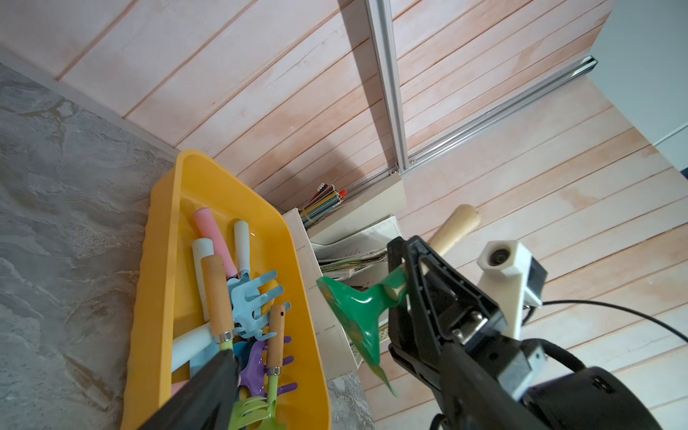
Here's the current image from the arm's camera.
Need to move the gripper toward the round-ended wooden handle at (462, 221) — which way sideways should it go?
right

Going by the photo, to move the shallow yellow plastic tray at (199, 185) to where the round-ended wooden handle at (462, 221) is, would you go right or left?
right

Is the shallow yellow plastic tray at (199, 185) a place that the round-ended wooden handle at (462, 221) reaches by moving closer to the camera or farther from the camera?
farther

